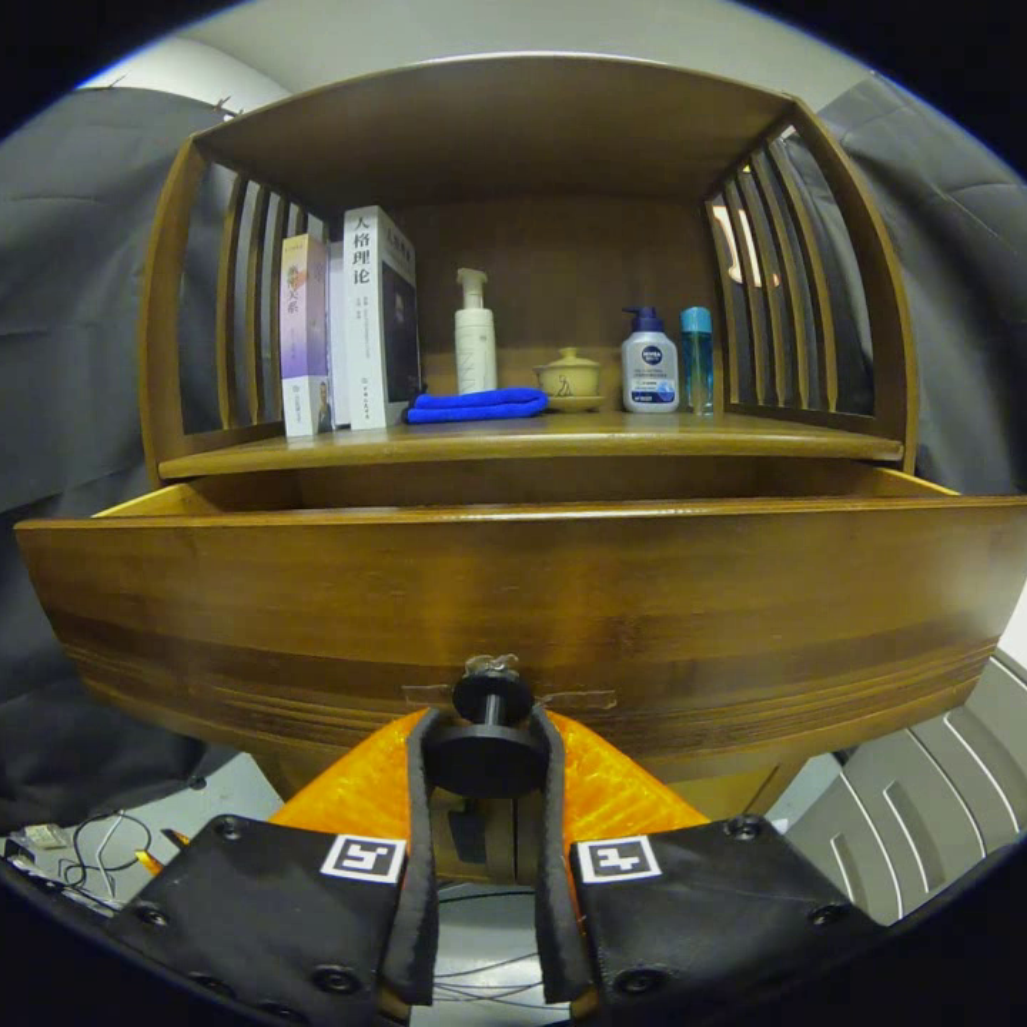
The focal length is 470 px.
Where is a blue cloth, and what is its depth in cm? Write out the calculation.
Position in the image: (501, 404)
Edge pixels: (408, 409), (547, 401)
Size in pixels = √((547 - 408)² + (409 - 401)²) = 139 px
Real size ≈ 13.2 cm
Distance from the camera = focal length · real size / size in pixels = 470 · 13.2 / 139 = 44.6 cm
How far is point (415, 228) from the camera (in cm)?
49.8
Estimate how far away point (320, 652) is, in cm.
16.4
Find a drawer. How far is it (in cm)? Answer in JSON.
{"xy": [748, 604], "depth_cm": 14.3}
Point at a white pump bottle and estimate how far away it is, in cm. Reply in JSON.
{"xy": [475, 337], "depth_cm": 45.3}
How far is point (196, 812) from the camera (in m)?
0.631
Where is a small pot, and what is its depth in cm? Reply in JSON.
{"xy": [571, 375], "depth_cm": 46.6}
